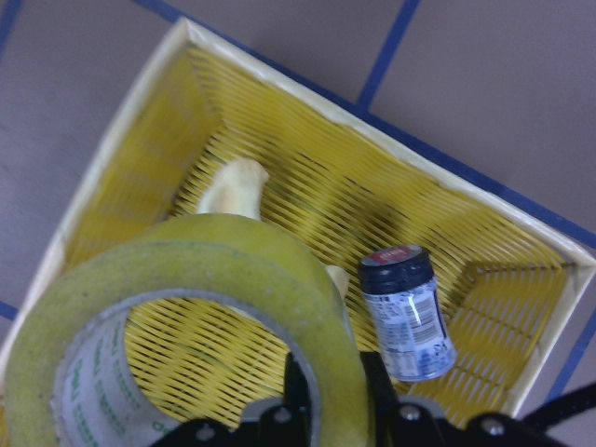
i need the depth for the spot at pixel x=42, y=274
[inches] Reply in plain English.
The distance between the lens and the spot at pixel x=42, y=274 is 9.3 in.
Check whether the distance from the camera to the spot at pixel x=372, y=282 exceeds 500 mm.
No
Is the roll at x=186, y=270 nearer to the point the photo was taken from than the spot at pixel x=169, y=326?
Yes
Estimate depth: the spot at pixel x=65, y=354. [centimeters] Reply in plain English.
The camera is separated from the spot at pixel x=65, y=354 by 12.4 cm.
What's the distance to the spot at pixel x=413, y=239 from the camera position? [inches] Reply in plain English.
The distance between the lens and the spot at pixel x=413, y=239 is 12.2 in.
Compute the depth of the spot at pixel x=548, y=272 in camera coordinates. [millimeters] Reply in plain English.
The spot at pixel x=548, y=272 sits 272 mm from the camera.
